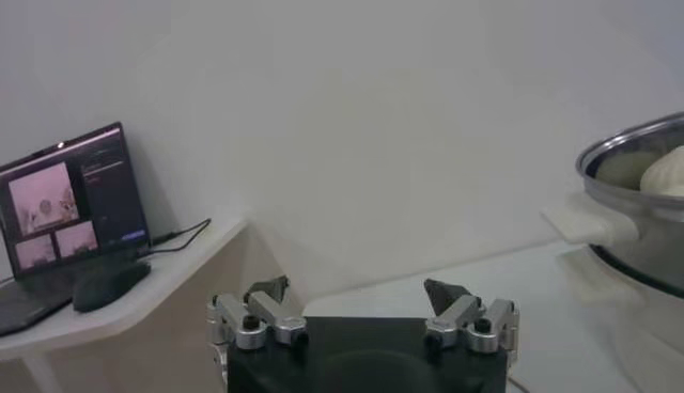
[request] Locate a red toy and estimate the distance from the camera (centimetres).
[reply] I don't see a red toy.
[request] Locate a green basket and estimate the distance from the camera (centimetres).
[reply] I can't find the green basket in this picture.
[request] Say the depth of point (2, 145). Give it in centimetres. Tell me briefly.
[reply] It's 73.2 cm away.
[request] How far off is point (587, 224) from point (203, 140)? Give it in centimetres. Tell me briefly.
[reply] Looks like 62.0 cm.
